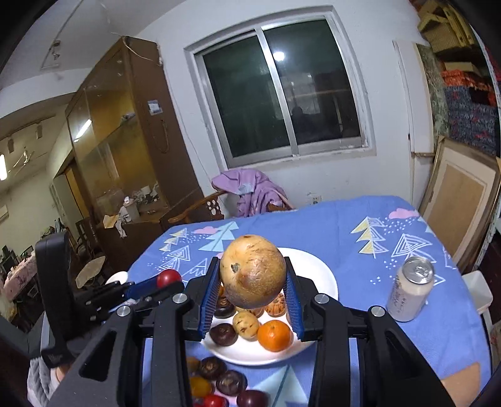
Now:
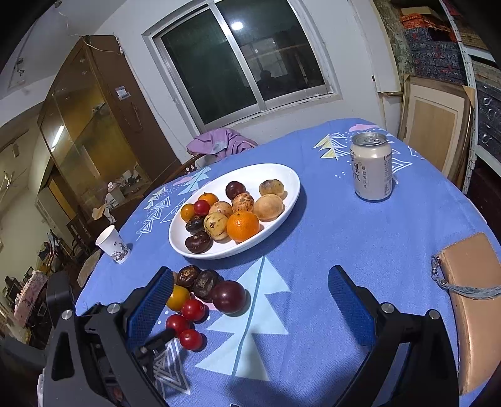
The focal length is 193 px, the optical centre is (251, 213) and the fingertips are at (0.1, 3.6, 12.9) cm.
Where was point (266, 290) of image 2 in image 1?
[287, 398]
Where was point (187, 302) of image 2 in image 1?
[209, 398]
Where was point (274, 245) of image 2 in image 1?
[301, 358]
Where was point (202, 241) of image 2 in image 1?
[228, 336]
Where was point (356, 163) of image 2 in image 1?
[399, 293]
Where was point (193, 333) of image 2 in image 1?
out of view
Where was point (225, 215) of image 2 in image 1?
[256, 315]
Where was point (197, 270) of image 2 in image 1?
[221, 366]
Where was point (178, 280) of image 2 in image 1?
[199, 370]
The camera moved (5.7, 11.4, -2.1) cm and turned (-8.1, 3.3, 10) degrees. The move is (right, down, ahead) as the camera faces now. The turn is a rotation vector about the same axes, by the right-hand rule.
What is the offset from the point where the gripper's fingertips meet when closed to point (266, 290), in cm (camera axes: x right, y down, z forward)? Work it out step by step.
Match in image 1: (287, 398)
Lens distortion: too large to triangulate
Depth ≈ 21.8 cm
Right of the camera ≈ 1.7 cm
Down from the camera ≈ 9.1 cm
From the fingertips = (right, down, depth) - fingertips = (1.7, 9.1, 21.8) - (0.1, 3.6, 12.9) = (1.6, 5.5, 8.9) cm
Would the fingertips close on that exact spot? no
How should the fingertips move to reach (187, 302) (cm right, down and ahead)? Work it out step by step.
Match in image 1: (209, 398)
Lens distortion: too large to triangulate
Depth ≈ 21.2 cm
Right of the camera ≈ -8.0 cm
Down from the camera ≈ 11.1 cm
From the fingertips = (right, down, depth) - fingertips = (-8.0, 11.1, 21.2) - (0.1, 3.6, 12.9) = (-8.1, 7.5, 8.3) cm
Would the fingertips close on that exact spot? no
